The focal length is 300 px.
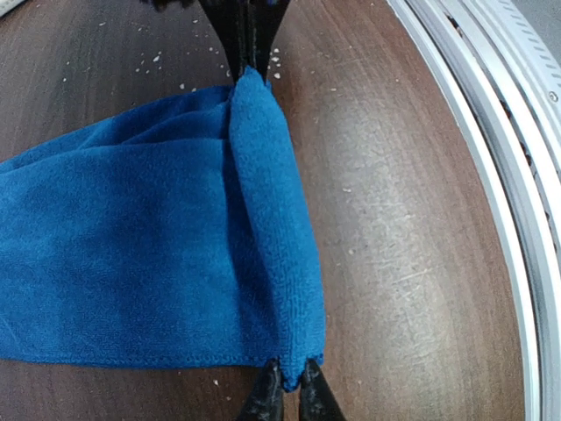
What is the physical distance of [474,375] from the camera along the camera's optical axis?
12.3cm

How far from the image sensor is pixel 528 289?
5.27 inches

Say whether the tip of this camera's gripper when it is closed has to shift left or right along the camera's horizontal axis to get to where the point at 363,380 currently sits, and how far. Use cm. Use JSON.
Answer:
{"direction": "right", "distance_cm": 3.5}

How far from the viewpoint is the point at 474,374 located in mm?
123

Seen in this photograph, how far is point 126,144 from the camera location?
0.482ft

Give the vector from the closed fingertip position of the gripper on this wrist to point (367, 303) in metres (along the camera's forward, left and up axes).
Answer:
(0.042, -0.037, 0.013)

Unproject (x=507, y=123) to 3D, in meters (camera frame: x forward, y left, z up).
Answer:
(0.160, -0.154, 0.067)

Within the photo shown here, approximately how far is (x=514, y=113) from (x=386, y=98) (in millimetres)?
105

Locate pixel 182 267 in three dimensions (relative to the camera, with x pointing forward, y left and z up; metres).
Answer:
(0.134, 0.050, -0.023)

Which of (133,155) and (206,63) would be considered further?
(206,63)

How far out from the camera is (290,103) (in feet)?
0.534

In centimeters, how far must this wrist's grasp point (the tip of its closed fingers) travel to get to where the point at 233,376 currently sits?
4.9

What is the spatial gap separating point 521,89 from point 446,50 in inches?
2.77

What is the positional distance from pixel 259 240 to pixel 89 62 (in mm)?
214

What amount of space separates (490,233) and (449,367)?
3.06 inches

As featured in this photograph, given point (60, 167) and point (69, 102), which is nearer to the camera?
point (60, 167)

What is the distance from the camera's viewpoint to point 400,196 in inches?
5.82

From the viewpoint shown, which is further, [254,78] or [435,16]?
[435,16]

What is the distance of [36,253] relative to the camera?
0.437 ft

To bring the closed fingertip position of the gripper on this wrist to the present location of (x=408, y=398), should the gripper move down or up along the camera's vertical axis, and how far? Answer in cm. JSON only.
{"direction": "down", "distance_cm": 3.8}

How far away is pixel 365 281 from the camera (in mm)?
138

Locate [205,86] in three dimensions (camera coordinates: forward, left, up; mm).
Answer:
(168, 52, 83)

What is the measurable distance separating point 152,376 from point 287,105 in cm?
16.6

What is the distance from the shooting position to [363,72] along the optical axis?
16.9 centimetres

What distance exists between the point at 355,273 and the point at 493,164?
0.395ft
